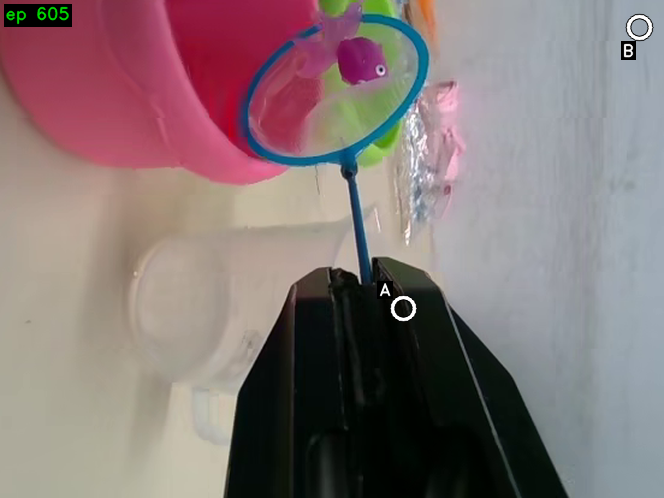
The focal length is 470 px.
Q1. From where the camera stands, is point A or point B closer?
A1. Point A.

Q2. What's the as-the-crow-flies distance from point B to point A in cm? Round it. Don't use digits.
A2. Sixty-five centimetres.

